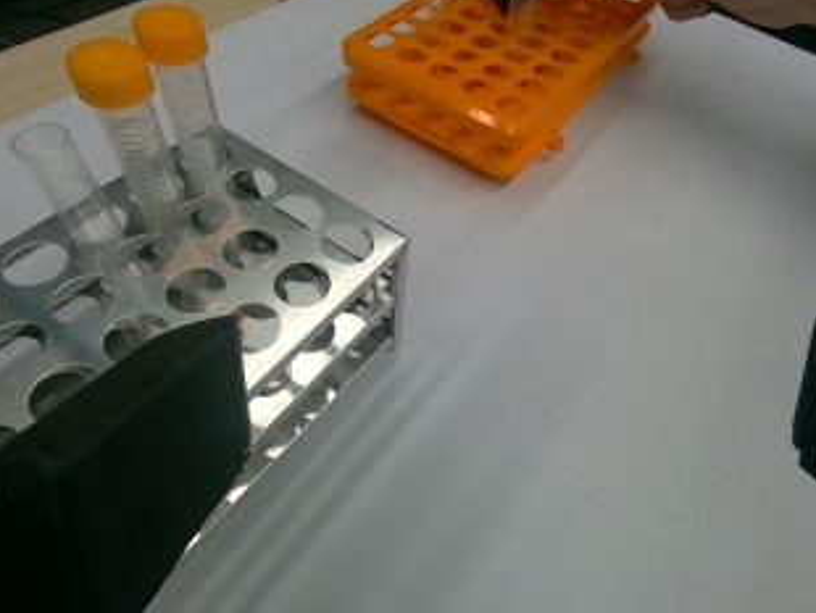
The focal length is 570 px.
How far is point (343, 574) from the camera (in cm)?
21.0
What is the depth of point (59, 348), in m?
0.167
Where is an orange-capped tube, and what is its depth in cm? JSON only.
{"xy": [106, 61], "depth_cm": 16.5}
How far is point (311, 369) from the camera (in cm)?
20.9
